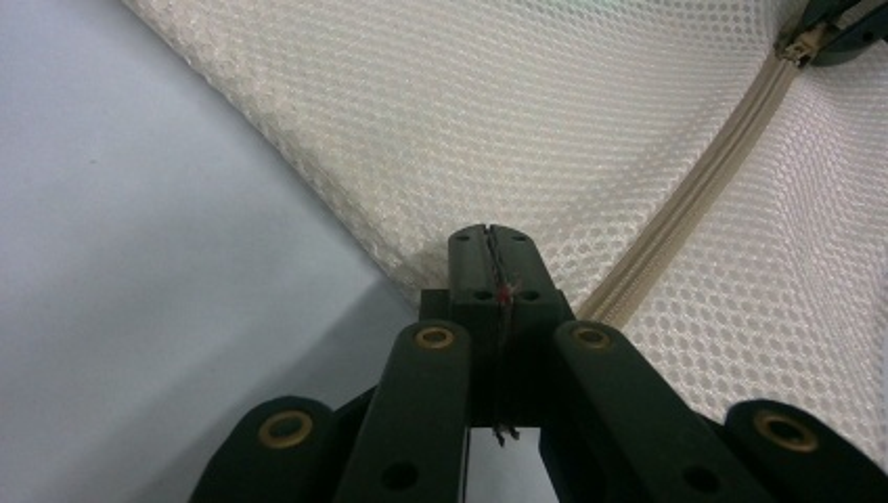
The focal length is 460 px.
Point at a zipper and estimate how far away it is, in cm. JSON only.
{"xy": [614, 298], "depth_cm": 11.3}
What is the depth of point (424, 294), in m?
0.085
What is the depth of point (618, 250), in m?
0.120
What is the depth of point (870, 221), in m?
0.154
